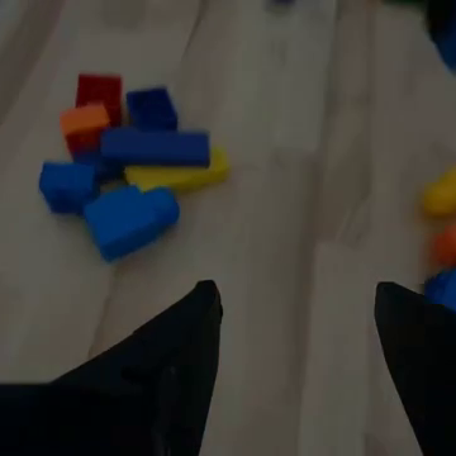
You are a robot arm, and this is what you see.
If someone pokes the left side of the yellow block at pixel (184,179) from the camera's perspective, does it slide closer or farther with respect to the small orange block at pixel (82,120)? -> Farther.
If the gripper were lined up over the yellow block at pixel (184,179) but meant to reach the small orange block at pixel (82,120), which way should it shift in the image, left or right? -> Left.
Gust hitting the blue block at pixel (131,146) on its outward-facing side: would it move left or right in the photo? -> Right.
